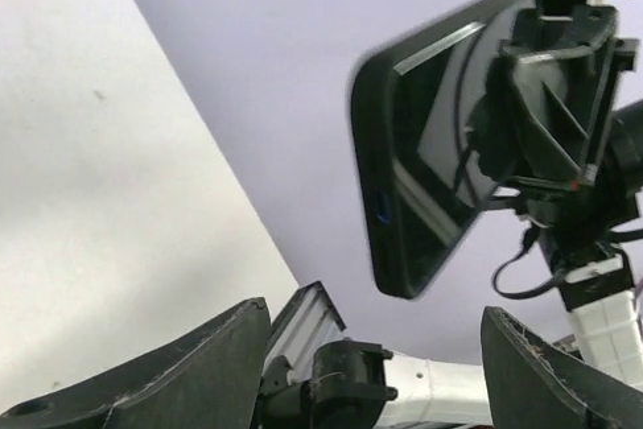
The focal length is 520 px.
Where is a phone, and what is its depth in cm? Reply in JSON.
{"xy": [432, 140], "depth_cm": 15.0}
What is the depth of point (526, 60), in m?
0.206
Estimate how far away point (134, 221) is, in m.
0.505
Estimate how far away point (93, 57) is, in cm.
54.6
